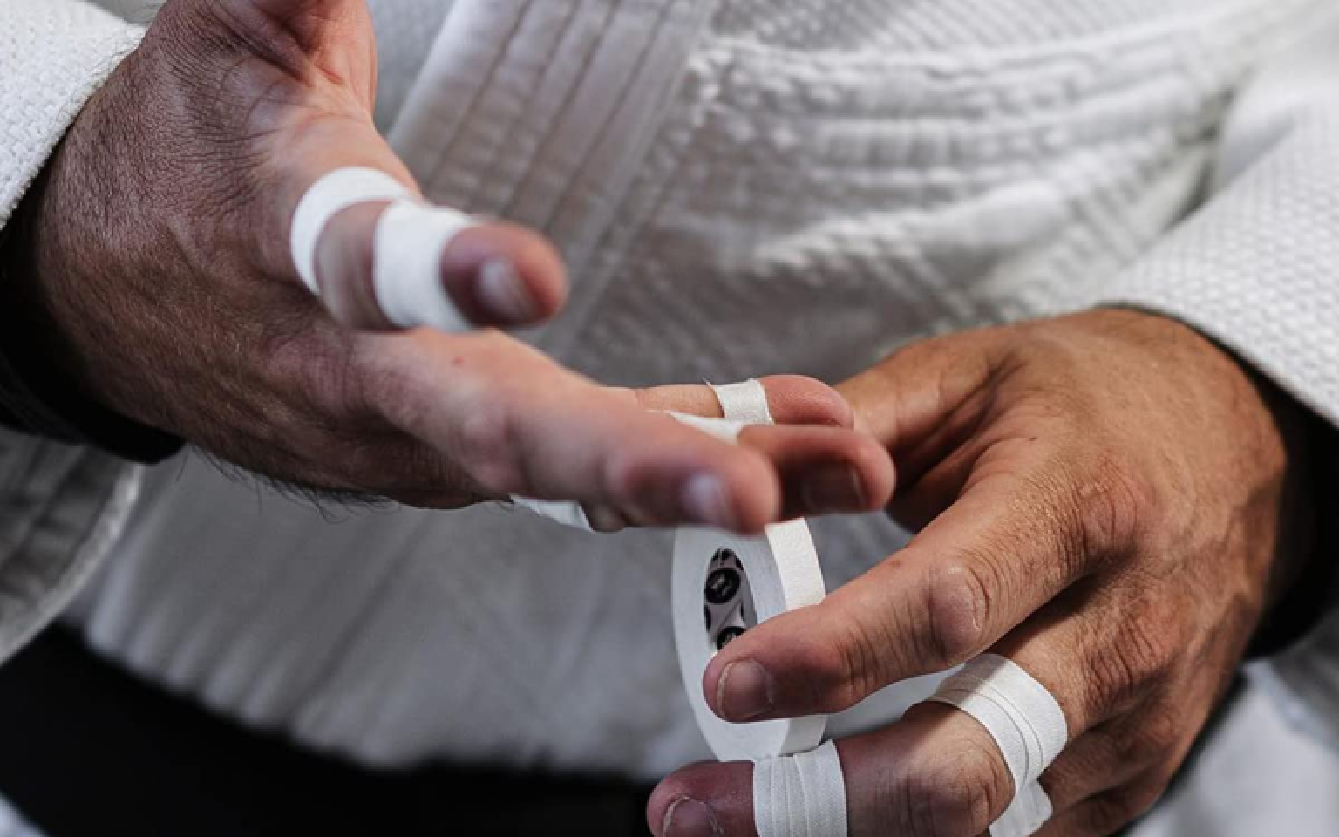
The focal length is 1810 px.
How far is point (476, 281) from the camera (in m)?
0.328
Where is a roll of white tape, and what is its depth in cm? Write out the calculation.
Position in the image: (731, 611)
Edge pixels: (738, 536), (745, 759)
Span in pixels = sqrt((745 - 738)^2 + (759 - 536)^2) = 223 px
Physical span: about 5.3 cm
Distance = focal length * physical span / span in pixels = 1810 * 5.3 / 223 = 43.0 cm
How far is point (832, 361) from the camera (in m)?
0.548
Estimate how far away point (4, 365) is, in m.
0.458
